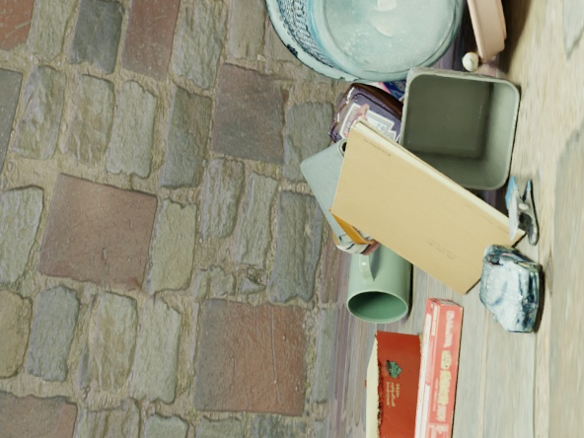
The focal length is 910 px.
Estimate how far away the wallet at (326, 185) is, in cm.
90.9
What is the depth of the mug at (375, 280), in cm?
120.5
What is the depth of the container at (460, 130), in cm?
77.1
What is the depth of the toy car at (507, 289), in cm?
64.1
